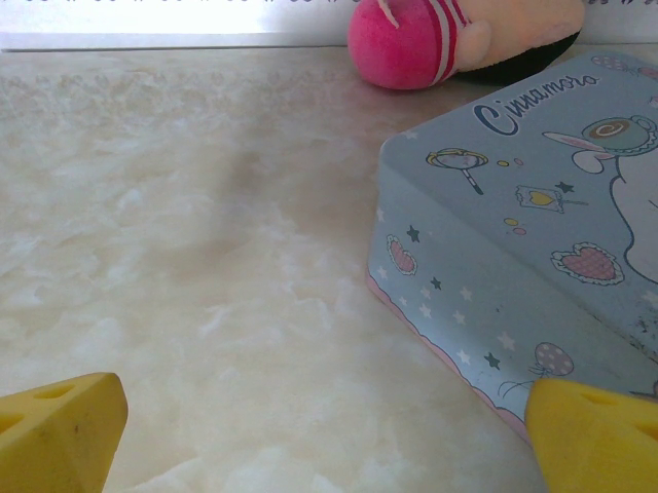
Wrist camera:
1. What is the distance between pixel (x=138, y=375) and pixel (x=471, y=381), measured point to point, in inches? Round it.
~5 in
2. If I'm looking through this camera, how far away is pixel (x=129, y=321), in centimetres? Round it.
~18 cm
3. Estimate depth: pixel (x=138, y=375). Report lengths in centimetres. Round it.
~16 cm
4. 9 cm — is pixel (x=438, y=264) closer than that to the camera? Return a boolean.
false
